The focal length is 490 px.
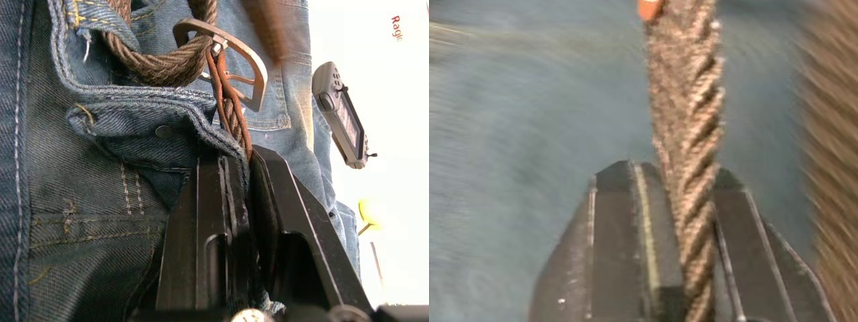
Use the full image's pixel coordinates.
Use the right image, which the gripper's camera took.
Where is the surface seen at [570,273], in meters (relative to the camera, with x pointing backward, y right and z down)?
(-0.063, -0.010, 0.014)

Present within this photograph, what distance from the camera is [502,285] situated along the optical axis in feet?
0.57

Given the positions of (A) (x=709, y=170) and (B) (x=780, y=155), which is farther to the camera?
(B) (x=780, y=155)

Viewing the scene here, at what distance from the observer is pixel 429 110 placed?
0.647ft

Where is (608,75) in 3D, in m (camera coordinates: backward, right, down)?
(-0.186, -0.013, -0.032)

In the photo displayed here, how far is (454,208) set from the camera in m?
0.18

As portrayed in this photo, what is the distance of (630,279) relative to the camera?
60 mm

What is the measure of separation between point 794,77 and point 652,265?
115mm

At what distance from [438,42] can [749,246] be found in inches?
7.21

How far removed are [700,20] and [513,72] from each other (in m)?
0.14

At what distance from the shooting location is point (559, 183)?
17.9 centimetres

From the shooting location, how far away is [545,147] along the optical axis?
0.18m

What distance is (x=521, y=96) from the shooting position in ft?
0.63

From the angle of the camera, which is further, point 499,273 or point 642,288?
point 499,273

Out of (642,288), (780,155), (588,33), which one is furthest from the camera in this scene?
(588,33)

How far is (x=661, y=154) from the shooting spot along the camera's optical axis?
0.254 ft

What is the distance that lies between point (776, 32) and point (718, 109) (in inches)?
4.28
